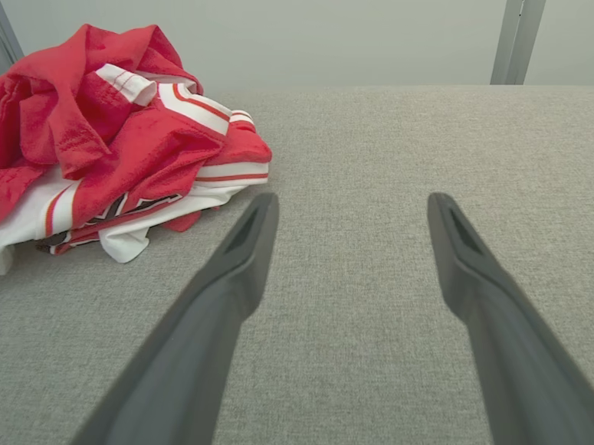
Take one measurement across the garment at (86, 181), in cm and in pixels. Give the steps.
Real size ≈ 14.4 cm
Opposite edges: (19, 61), (130, 260)
Size in the image = sqrt((130 - 19)^2 + (260 - 61)^2) = 228 px
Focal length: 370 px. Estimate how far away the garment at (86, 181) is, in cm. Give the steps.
Depth = focal length * real size / size in the image = 370 * 14.4 / 228 = 23.4 cm
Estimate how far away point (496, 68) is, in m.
0.767
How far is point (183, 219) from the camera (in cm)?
26.0
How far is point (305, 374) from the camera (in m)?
0.185
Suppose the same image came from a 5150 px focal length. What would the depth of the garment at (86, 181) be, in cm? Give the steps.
Depth = focal length * real size / size in the image = 5150 * 14.4 / 228 = 325.3 cm
